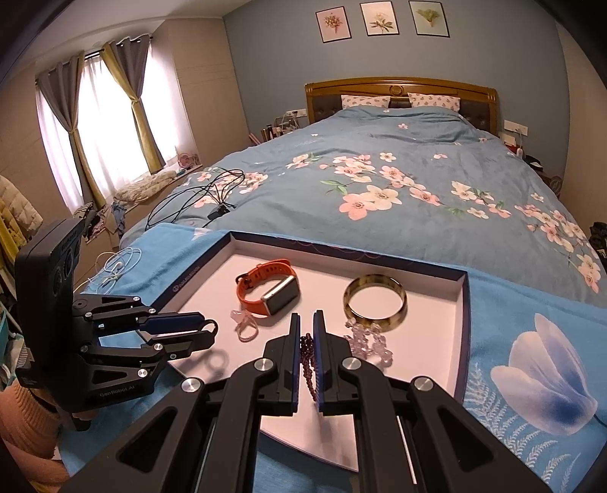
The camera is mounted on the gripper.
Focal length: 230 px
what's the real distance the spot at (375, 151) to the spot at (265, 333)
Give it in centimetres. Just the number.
80.3

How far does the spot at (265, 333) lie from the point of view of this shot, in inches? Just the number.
8.3

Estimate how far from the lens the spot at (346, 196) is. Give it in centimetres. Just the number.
50.0

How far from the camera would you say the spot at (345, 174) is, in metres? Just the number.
0.577

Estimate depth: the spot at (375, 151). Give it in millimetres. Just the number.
775

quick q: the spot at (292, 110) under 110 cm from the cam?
No.

